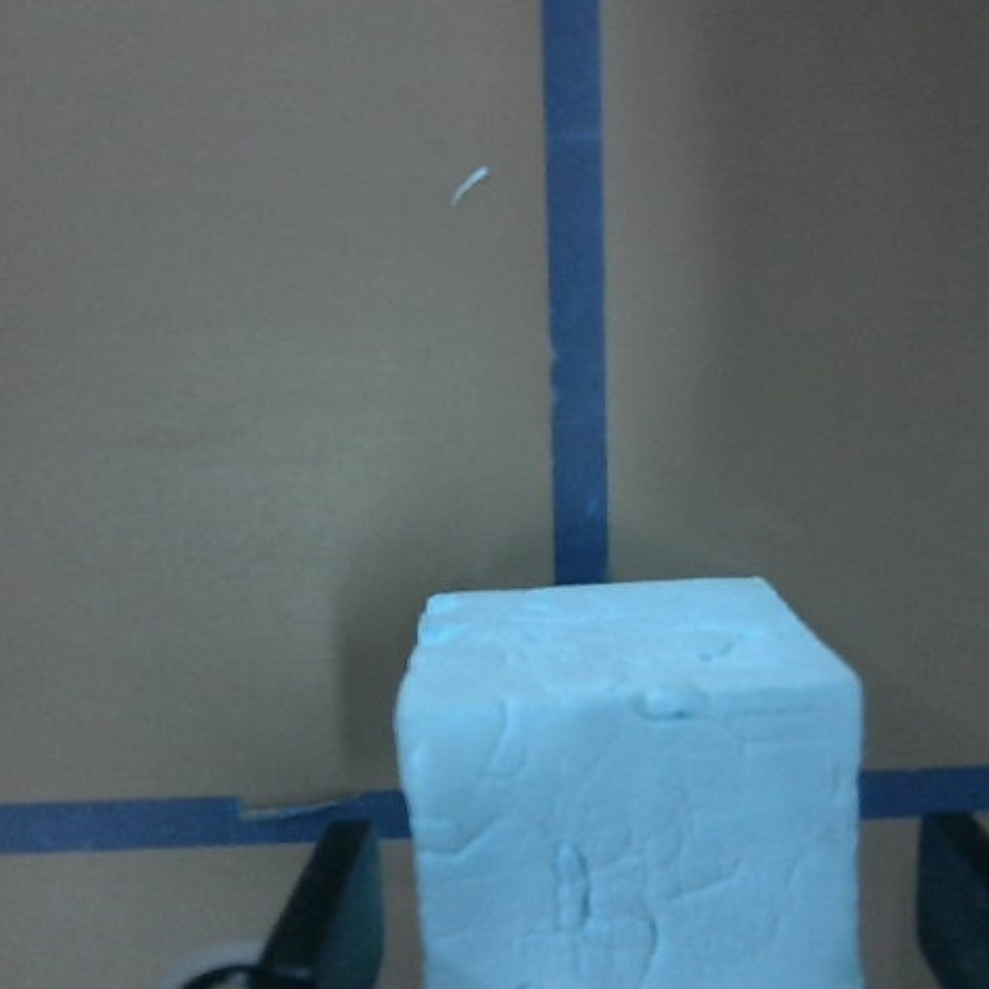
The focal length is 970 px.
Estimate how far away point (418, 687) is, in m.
0.122
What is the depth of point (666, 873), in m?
0.127
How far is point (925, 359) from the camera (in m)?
0.172
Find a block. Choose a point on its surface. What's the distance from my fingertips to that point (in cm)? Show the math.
Where the fingertips would meet: at (643, 844), depth ≈ 16.0 cm
Block: at (631, 756), depth ≈ 12.3 cm
Ahead = object depth − fingertip depth = 12.3 − 16.0 = -3.7 cm
Right of the fingertips ≈ -0.4 cm
Down from the fingertips ≈ -2.5 cm
Distance = √(ahead² + right² + down²) = √((-3.7)² + (-0.4)² + (-2.5)²) = 4.5 cm
